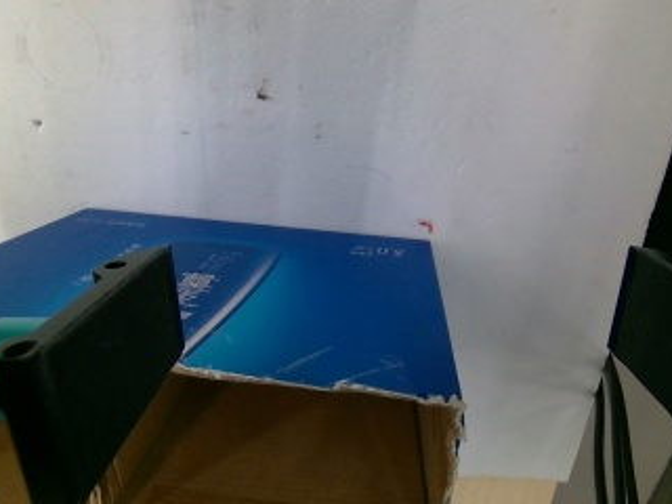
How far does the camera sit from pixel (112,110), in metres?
about 0.301 m
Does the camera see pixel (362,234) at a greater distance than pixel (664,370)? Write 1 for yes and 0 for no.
1
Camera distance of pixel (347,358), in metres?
about 0.179 m
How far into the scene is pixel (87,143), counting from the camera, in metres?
about 0.311 m
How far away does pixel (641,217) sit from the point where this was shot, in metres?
about 0.290 m
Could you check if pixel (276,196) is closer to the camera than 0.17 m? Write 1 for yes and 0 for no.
0
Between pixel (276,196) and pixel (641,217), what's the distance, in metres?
about 0.243 m
